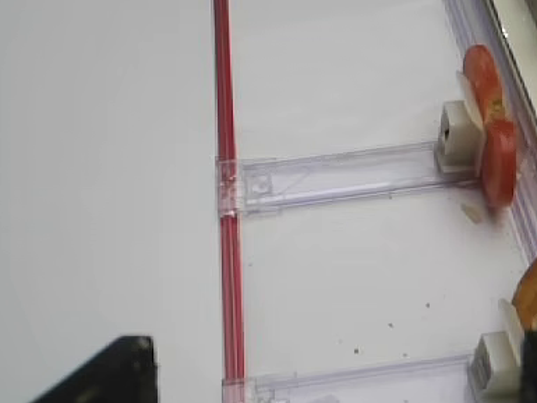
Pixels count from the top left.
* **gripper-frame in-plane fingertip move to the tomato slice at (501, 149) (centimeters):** right 8.6, down 2.1
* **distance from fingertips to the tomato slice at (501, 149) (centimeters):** 24.8
